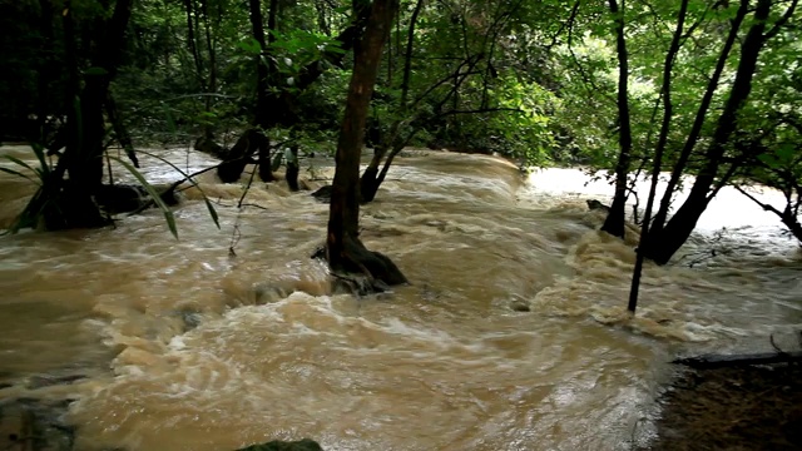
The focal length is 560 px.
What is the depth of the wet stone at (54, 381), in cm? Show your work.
Endpoints: (29, 382), (85, 377)
Physical size ≈ 31.3 cm
Apparent size = sqrt((85 - 29)^2 + (382 - 377)^2) = 56 px
Depth = focal length * physical size / apparent size = 560 * 31.3 / 56 = 313.0 cm
